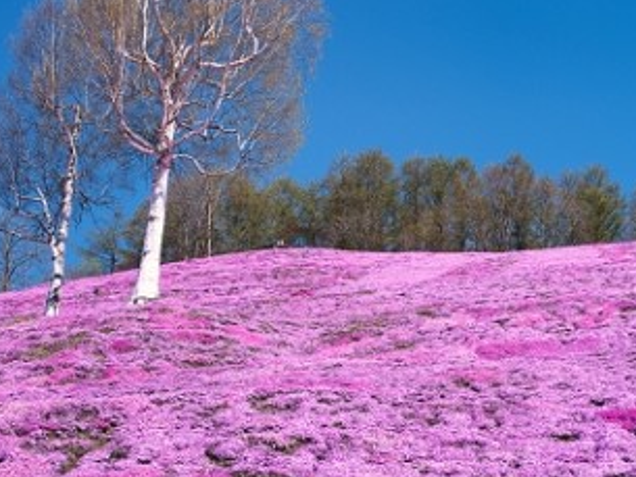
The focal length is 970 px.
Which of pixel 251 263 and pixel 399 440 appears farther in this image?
pixel 251 263

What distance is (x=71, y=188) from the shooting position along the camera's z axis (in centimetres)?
4107

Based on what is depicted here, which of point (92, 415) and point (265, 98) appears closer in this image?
point (92, 415)

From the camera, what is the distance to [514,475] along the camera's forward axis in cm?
1456

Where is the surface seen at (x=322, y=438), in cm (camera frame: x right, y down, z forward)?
(8, 349, 1679)

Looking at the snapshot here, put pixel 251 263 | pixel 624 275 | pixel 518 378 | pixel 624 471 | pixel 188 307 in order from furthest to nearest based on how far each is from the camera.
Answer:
1. pixel 251 263
2. pixel 624 275
3. pixel 188 307
4. pixel 518 378
5. pixel 624 471

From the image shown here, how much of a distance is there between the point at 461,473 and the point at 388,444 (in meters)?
1.96

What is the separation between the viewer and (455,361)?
23436 mm

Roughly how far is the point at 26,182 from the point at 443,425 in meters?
29.9

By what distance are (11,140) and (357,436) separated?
30.5 metres

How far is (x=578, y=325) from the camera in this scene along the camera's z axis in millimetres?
27552

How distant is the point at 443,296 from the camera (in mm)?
36195

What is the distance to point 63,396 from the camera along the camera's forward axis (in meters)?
20.9

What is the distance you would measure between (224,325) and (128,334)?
129 inches

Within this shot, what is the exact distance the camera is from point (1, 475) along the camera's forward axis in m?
16.1

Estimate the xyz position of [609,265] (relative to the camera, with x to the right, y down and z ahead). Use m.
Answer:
(12.82, 1.18, 41.33)

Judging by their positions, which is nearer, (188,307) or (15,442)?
(15,442)

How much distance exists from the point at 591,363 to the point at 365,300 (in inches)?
615

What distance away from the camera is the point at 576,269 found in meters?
41.1

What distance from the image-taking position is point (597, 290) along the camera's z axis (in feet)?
111

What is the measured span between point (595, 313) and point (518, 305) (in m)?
3.01

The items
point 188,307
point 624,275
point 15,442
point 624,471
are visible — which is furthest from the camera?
point 624,275

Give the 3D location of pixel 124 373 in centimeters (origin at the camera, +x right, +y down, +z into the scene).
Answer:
(-460, 327, 2381)
